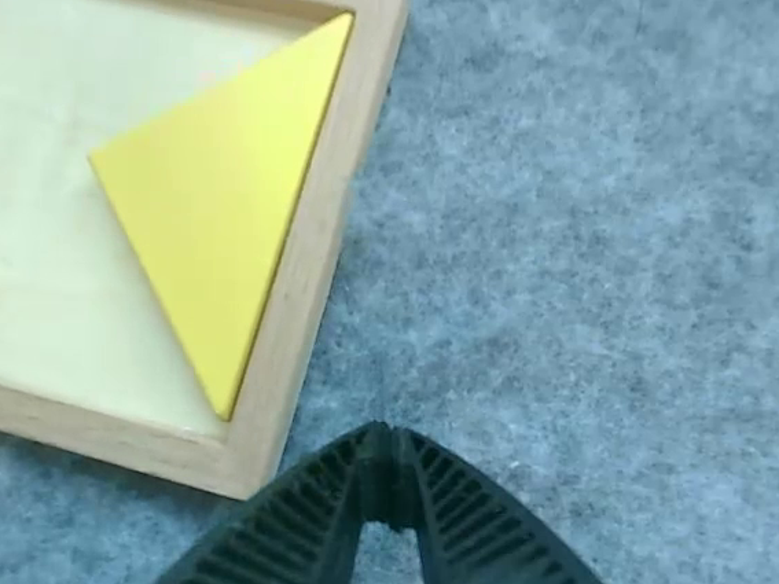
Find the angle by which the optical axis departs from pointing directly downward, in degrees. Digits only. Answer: 12
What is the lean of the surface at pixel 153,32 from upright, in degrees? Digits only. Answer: 89
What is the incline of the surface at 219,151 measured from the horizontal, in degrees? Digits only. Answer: 2
